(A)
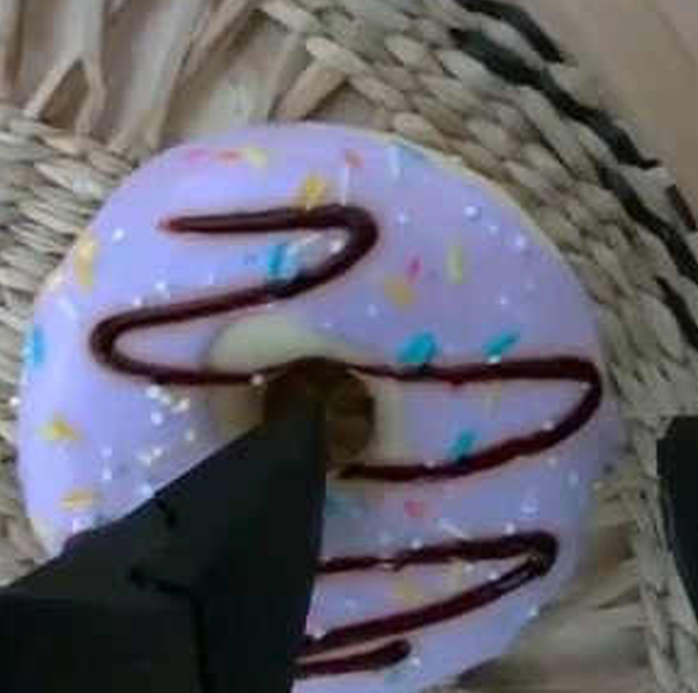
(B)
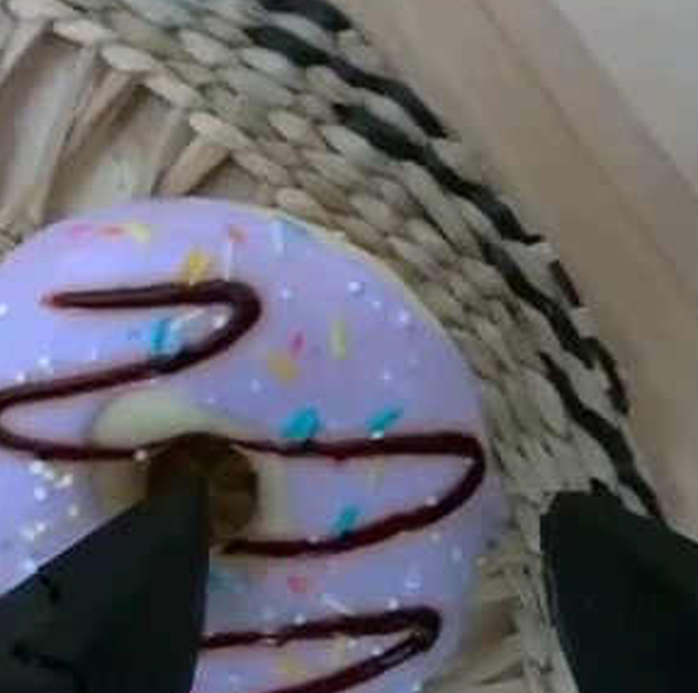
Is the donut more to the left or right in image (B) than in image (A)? Left
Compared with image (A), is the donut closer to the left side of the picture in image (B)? Yes
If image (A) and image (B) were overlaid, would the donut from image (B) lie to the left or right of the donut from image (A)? Left
